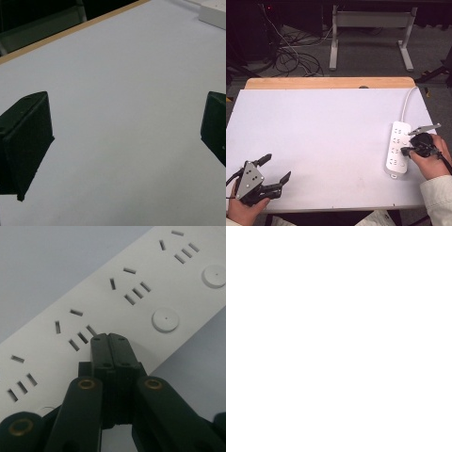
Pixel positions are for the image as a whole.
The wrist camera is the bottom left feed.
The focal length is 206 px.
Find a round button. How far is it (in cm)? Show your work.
Position in the image: (165, 320)
Endpoints: (152, 320), (178, 320)
Size in pixels = 178 − 152 = 26 px
Real size ≈ 1.4 cm
Depth = focal length × real size ÷ size in pixels = 206 × 1.4 ÷ 26 = 11.1 cm
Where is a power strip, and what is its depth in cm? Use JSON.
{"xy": [131, 297], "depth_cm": 11.9}
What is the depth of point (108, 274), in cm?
12.4
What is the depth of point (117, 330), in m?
0.114
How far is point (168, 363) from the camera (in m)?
0.140
